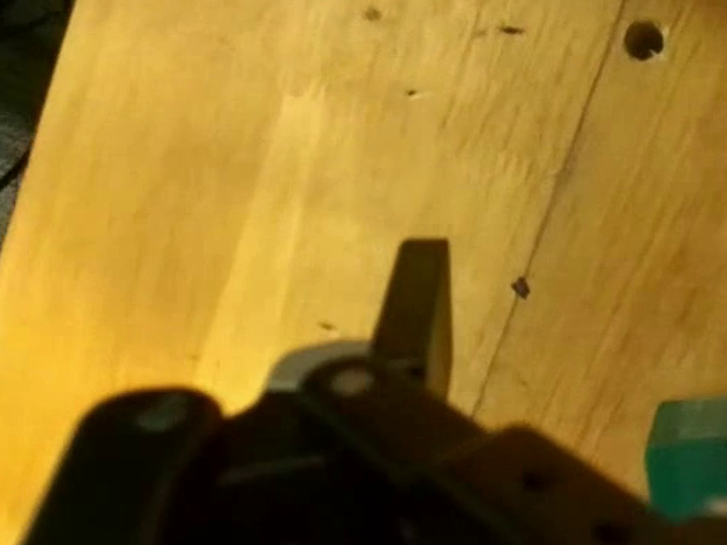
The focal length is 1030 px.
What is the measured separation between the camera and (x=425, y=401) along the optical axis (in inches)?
4.36

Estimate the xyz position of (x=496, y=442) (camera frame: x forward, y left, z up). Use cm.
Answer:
(9.5, -1.2, -1.6)

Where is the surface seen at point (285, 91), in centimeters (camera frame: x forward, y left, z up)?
(29.4, 2.1, 5.1)

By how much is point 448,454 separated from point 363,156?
19.8 centimetres

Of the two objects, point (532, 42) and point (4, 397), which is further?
point (4, 397)

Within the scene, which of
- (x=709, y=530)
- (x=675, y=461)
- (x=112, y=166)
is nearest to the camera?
(x=709, y=530)

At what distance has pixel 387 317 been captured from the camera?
0.132m

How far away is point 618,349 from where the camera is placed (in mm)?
265

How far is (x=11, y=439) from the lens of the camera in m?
0.333

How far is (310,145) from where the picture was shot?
293mm

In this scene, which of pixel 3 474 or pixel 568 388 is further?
pixel 3 474

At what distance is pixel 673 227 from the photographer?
25.7 cm

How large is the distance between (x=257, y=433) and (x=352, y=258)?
176 mm

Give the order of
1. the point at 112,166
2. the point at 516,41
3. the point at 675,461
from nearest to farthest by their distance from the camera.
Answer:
the point at 675,461 → the point at 516,41 → the point at 112,166

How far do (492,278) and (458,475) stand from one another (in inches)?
7.40

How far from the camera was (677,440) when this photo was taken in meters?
0.234

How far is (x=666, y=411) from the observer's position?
0.251 metres

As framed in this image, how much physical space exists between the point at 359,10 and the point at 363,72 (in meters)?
0.017

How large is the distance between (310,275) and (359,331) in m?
0.021

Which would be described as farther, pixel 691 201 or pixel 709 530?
pixel 691 201

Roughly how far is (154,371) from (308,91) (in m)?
0.093

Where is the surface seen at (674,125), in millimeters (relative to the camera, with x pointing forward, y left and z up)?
(255, -80, 38)

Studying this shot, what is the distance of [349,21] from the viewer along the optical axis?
286 millimetres
